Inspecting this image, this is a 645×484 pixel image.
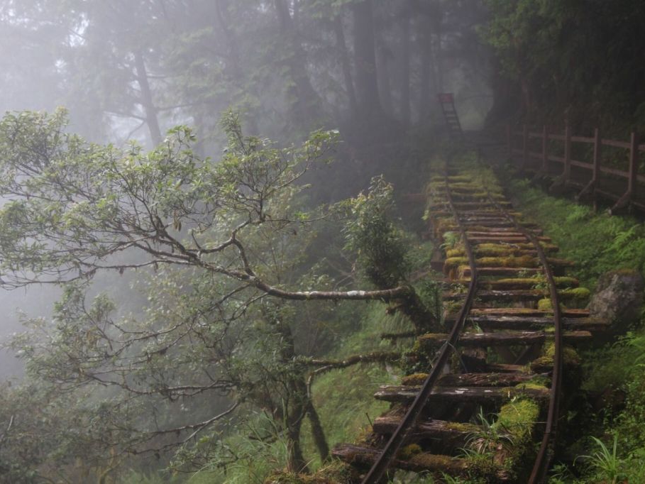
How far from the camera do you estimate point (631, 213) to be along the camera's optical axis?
30.5ft

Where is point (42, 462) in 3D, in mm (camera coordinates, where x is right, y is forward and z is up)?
(-5310, 9523, -4175)

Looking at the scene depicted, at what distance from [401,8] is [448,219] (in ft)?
56.8

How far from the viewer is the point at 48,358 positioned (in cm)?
820

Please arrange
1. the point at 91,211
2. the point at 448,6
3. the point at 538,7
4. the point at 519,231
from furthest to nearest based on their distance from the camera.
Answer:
the point at 448,6 → the point at 538,7 → the point at 519,231 → the point at 91,211

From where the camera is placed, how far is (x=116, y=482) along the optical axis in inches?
487

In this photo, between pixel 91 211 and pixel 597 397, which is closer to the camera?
pixel 597 397

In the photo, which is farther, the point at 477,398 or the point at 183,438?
the point at 183,438

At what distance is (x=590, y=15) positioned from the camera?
12.1m

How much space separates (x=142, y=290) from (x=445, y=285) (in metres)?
7.47

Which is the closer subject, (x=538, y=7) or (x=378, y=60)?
(x=538, y=7)

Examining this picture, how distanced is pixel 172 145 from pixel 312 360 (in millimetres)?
3781

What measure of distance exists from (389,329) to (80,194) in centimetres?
597

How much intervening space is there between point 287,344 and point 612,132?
36.8ft

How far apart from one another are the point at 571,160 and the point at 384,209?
5.81 metres

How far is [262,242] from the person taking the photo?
414 inches

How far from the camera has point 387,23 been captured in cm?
2524

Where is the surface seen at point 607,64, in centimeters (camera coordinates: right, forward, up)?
(799, 1427, 499)

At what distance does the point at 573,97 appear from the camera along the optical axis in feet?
54.7

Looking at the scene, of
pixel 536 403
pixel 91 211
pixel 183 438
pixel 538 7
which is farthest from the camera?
pixel 183 438

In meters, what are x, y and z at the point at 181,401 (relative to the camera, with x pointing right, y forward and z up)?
(-4.61, 16.47, -5.20)

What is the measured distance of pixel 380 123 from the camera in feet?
76.7

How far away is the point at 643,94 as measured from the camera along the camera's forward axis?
13.0 meters
